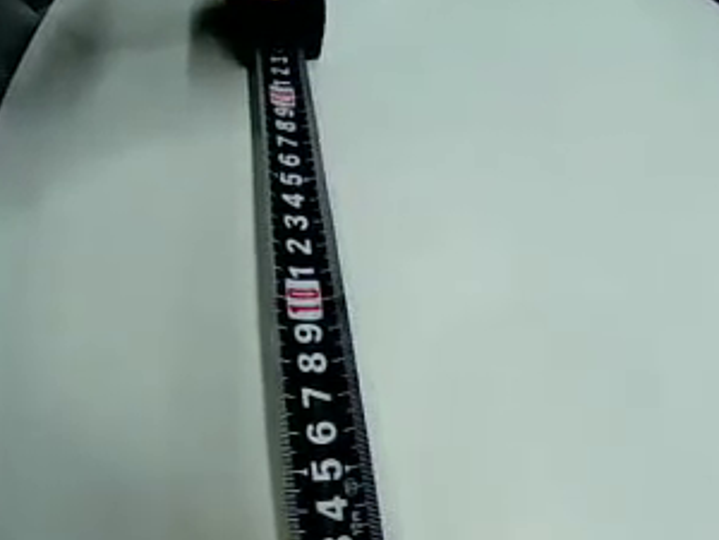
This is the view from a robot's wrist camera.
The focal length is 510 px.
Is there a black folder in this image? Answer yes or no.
no

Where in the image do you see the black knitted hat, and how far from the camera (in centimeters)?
No black knitted hat in view, so I can't say.

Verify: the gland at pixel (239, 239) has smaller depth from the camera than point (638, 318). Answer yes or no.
I can't tell, because I don't see any gland.

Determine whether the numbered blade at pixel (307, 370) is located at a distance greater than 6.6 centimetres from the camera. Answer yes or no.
yes

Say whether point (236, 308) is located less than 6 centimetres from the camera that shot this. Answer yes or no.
no

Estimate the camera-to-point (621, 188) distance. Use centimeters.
18.9 centimetres.

